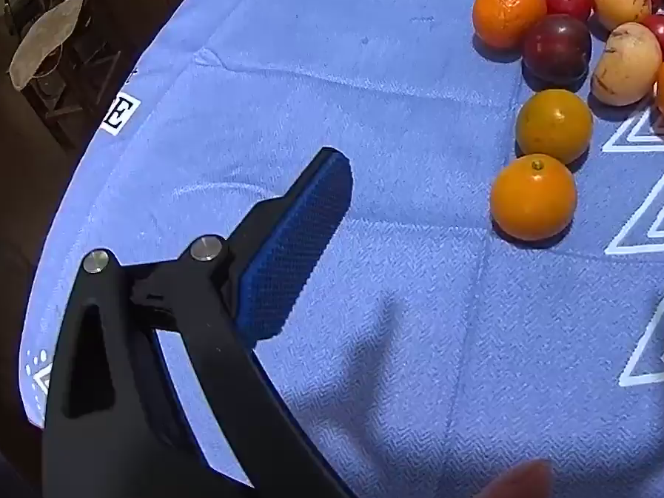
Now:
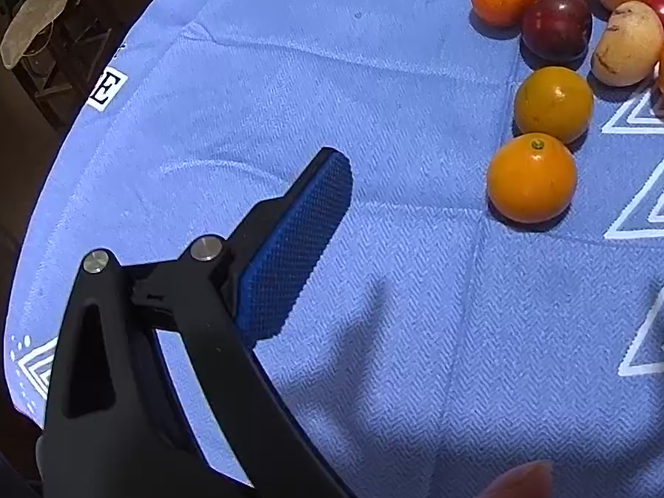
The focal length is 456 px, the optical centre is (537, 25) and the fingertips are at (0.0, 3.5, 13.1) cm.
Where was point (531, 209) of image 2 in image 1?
[532, 227]
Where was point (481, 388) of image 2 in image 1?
[486, 398]
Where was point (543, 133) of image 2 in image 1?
[544, 154]
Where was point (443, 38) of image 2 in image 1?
[446, 62]
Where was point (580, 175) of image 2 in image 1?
[580, 194]
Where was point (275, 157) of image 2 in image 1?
[287, 180]
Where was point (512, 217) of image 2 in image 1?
[515, 235]
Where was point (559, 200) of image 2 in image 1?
[560, 218]
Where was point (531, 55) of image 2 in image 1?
[533, 77]
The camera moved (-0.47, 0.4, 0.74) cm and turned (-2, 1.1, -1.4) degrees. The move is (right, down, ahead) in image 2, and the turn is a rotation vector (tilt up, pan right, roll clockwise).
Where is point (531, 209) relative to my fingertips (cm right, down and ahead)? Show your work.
Same point in image 1: (532, 227)
Lens distortion: large, but it has little effect on this depth
With the camera's turn undone = (532, 227) rotated by (2, -1.1, 1.4) degrees = (519, 208)
Disparity in x = 519 - 531 = -12 px
Pixels from centre = 519 - 537 = -18 px
Depth = (focal length * move right - pixels from centre * move ahead) / disparity = (456 * (-0.47) - (-18) * 0.74) / (-12) = (-214.32 - (-13.32)) / (-12) = -201 / (-12) = 16.8 cm
Right of the camera: about -0.2 cm
Down from the camera: about 7.2 cm
From the fingertips = (right, down, depth) - fingertips = (-0.2, 7.2, 16.8) - (0.0, 3.5, 13.1) = (-0.2, 3.7, 3.7) cm
Would the fingertips close on that exact spot? no
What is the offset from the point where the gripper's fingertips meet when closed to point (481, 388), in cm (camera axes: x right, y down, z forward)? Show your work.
Same point in image 1: (486, 398)
Lens distortion: too large to triangulate
Depth by eye: about 12.8 cm
Right of the camera: about -2.1 cm
Down from the camera: about 13.4 cm
From the fingertips = (right, down, depth) - fingertips = (-2.1, 13.4, 12.8) - (0.0, 3.5, 13.1) = (-2.1, 9.9, -0.3) cm
Would the fingertips close on that exact spot? no
